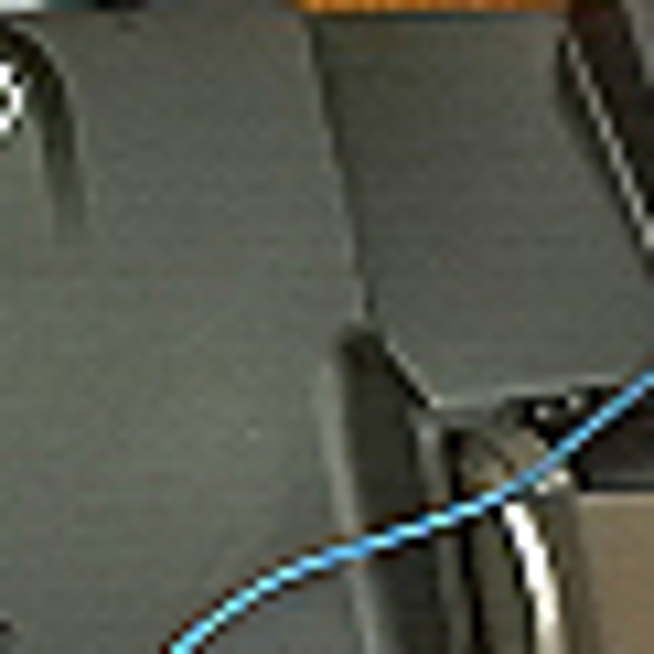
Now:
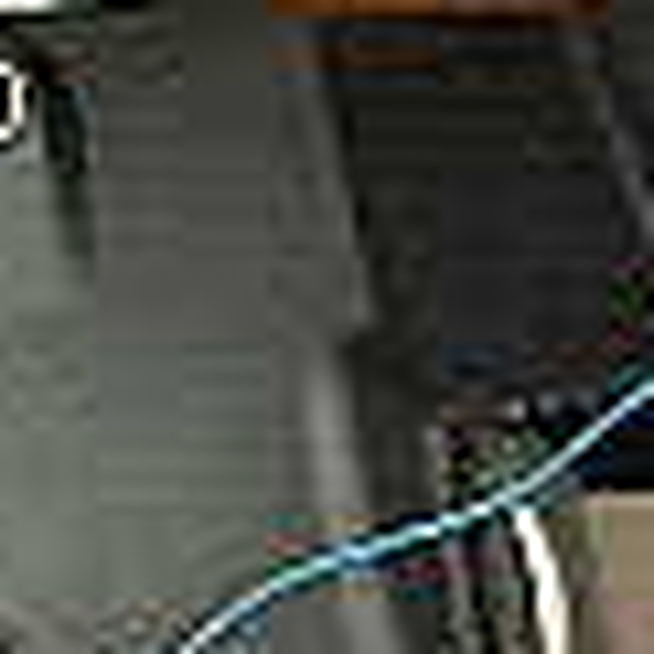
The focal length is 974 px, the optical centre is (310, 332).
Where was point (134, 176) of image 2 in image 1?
[128, 176]
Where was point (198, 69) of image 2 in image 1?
[193, 69]
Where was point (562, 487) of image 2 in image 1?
[554, 486]
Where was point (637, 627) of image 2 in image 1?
[631, 628]
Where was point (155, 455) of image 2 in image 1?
[149, 455]
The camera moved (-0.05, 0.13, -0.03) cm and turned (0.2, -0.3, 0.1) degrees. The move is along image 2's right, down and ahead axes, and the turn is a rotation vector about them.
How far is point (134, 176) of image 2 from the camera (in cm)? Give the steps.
Same point in image 1: (128, 176)
Lens distortion: small
Without the rotation = (128, 176) rotated by (-0.2, 0.3, -0.1) degrees = (133, 180)
Disparity in y = 180 - 176 = 4 px, too small to triangulate
Depth ≈ 44.2 cm
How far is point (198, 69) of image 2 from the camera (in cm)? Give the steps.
Same point in image 1: (193, 69)
Lens distortion: small
Without the rotation = (193, 69) rotated by (-0.2, 0.3, -0.1) degrees = (198, 73)
Disparity in y = 73 - 69 = 4 px, too small to triangulate
Depth ≈ 46.2 cm
